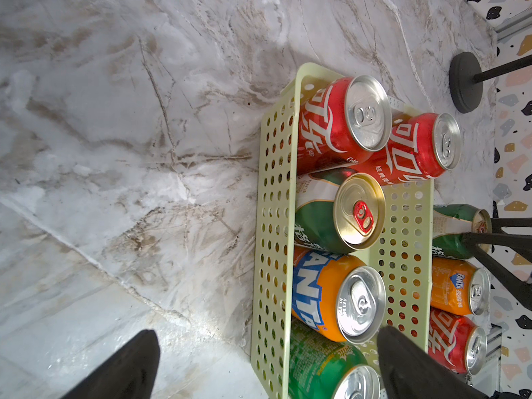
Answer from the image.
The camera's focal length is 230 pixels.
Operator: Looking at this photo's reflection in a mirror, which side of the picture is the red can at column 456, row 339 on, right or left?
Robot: left
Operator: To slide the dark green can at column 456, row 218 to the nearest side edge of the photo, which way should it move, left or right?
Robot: right
